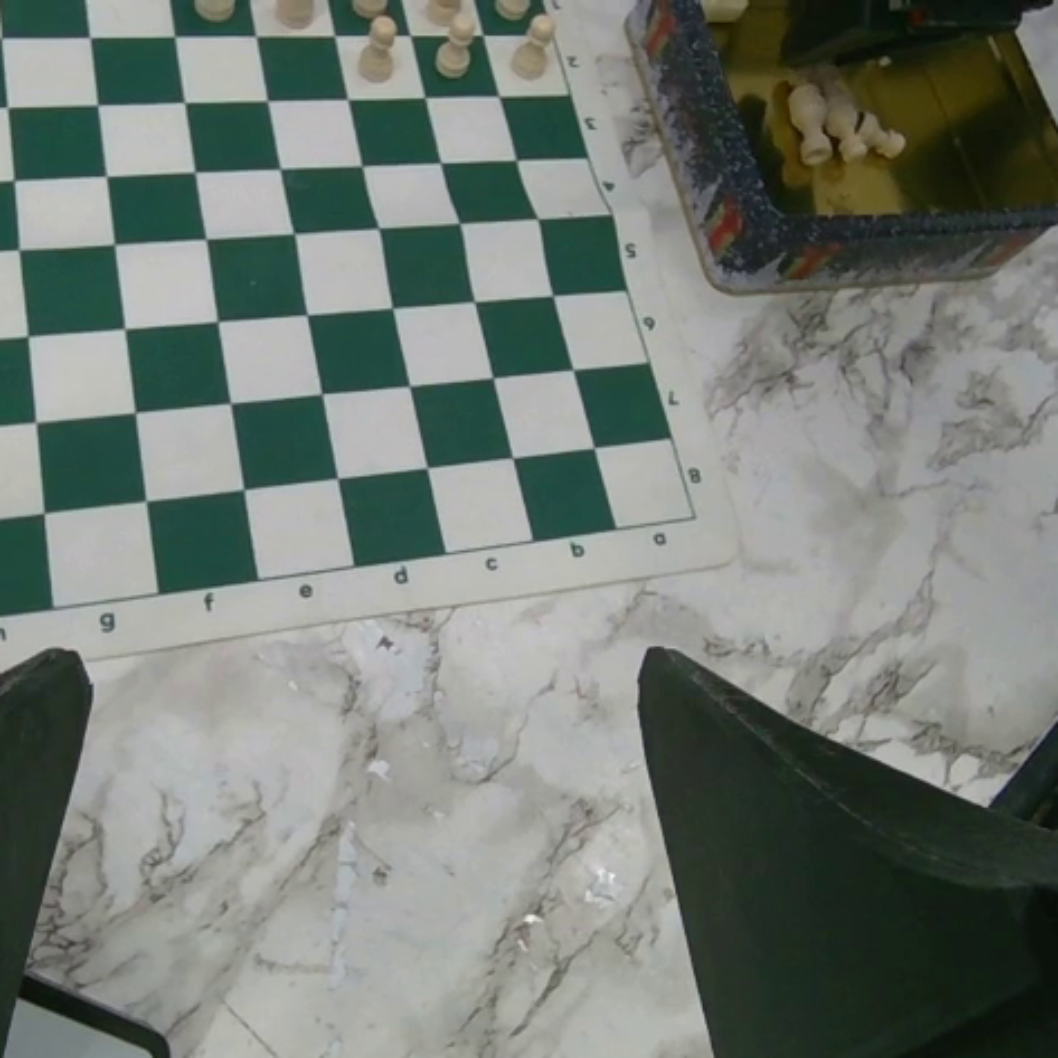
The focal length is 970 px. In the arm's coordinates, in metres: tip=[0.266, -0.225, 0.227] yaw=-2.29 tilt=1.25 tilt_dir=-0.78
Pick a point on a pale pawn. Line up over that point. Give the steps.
Pale pawn: at (374, 61)
Where the gripper would land: (275, 815)
Gap right in the picture: about 0.030 m
Gap up in the picture: about 0.333 m
Picture right, in the arm's axes = (cos(yaw), sin(yaw)) = (cos(-2.29), sin(-2.29)) = (-0.659, -0.752)
Picture up, in the arm's axes = (-sin(yaw), cos(yaw)) = (0.752, -0.659)
Move = gap right * picture right + gap up * picture up = 0.030 * (-0.659, -0.752) + 0.333 * (0.752, -0.659) = (0.231, -0.242) m
Goal = tip + move = (0.266, -0.225) + (0.231, -0.242) = (0.497, -0.467) m
Distance to move = sqrt(0.231^2 + (-0.242)^2) = 0.335 m
Lined up already (within 0.02 m)? 0.335 >= 0.02, so no
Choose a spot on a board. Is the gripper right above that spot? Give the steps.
Board: at (289, 392)
Where the gripper would land: (275, 815)
Gap right in the picture: about -0.001 m
Gap up in the picture: about 0.165 m
Picture right, in the arm's axes = (cos(yaw), sin(yaw)) = (cos(-2.29), sin(-2.29)) = (-0.659, -0.752)
Picture up, in the arm's axes = (-sin(yaw), cos(yaw)) = (0.752, -0.659)
Move = gap right * picture right + gap up * picture up = -0.001 * (-0.659, -0.752) + 0.165 * (0.752, -0.659) = (0.125, -0.108) m
Goal = tip + move = (0.266, -0.225) + (0.125, -0.108) = (0.391, -0.333) m
Distance to move = sqrt(0.125^2 + (-0.108)^2) = 0.165 m
Lined up (within 0.02 m)? 0.165 >= 0.02, so no
